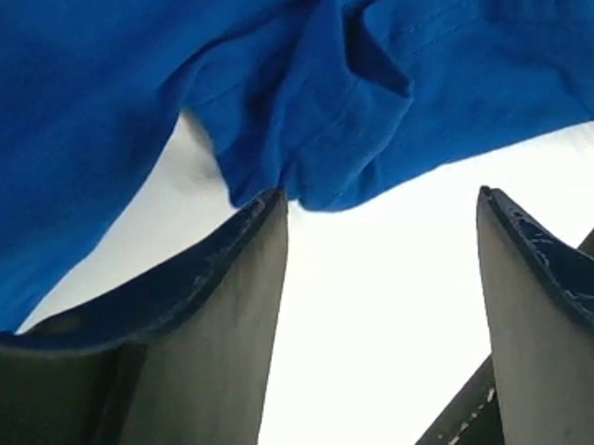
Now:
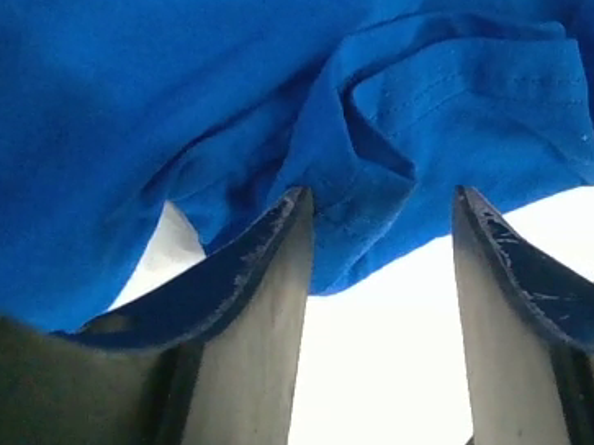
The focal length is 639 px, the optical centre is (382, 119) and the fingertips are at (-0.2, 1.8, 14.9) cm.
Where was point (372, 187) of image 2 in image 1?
[367, 104]
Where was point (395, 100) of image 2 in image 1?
[407, 22]
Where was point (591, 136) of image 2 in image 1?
out of view
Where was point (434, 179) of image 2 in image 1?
[444, 103]
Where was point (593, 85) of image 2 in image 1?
out of view
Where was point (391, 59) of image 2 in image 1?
out of view
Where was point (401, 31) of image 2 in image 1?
out of view
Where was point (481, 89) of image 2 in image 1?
[496, 14]
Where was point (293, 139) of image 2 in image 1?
[295, 56]
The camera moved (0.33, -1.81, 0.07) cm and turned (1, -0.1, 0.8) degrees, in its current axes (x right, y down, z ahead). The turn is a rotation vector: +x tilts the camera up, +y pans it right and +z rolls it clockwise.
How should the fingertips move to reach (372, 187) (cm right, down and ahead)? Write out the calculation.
Same point in image 1: (367, 104)
Lens distortion: small
Corrected for the turn = (367, 104) rotated by (-1, 0.1, -0.8) degrees = (368, 115)
Parallax in y = 115 − 187 = -72 px
Pixels from centre = 115 − 119 = -4 px
Depth = (focal length × move down − pixels from centre × move ahead) ÷ parallax = (639 × (-1.81) − (-4) × 0.07) ÷ (-72) = (-1156.59 − (-0.28)) ÷ (-72) = -1156.31 ÷ (-72) = 16.1 cm
Right of the camera = (x − centre x) × depth ÷ focal length = (372 − 382) × 16.1 ÷ 639 = -0.3 cm
Down from the camera = (y − centre y) × depth ÷ focal length = (187 − 119) × 16.1 ÷ 639 = 1.7 cm
From the fingertips = (right, down, depth) − fingertips = (-0.3, 1.7, 16.1) − (-0.2, 1.8, 14.9) = (-0.1, -0.1, 1.2) cm
Would the fingertips close on that exact spot? maybe
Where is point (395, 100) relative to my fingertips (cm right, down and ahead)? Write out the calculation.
Same point in image 1: (407, 22)
Lens distortion: small
Corrected for the turn = (407, 22) rotated by (-1, 0.1, -0.8) degrees = (407, 33)
Parallax in y = 33 − 100 = -67 px
Pixels from centre = 33 − 119 = -86 px
Depth = (focal length × move down − pixels from centre × move ahead) ÷ parallax = (639 × (-1.81) − (-86) × 0.07) ÷ (-67) = (-1156.59 − (-6.02)) ÷ (-67) = -1150.57 ÷ (-67) = 17.2 cm
Right of the camera = (x − centre x) × depth ÷ focal length = (395 − 382) × 17.2 ÷ 639 = 0.3 cm
Down from the camera = (y − centre y) × depth ÷ focal length = (100 − 119) × 17.2 ÷ 639 = -0.5 cm
From the fingertips = (right, down, depth) − fingertips = (0.3, -0.5, 17.2) − (-0.2, 1.8, 14.9) = (0.5, -2.3, 2.3) cm
Would the fingertips close on that exact spot? no
